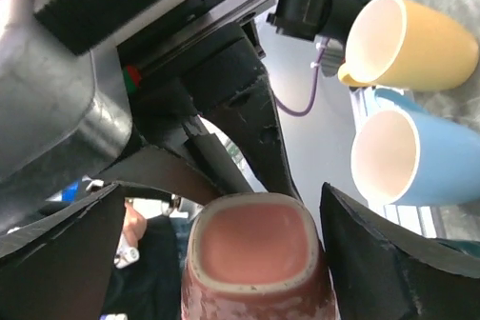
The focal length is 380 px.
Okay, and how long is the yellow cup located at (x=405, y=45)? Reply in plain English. It's 12.1 cm long.
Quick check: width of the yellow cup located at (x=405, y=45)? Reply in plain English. It measures about 7.3 cm.
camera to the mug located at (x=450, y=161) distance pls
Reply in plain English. I'd say 29.0 cm.
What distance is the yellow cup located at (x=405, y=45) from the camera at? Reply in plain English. It's roughly 31.4 cm from the lens.
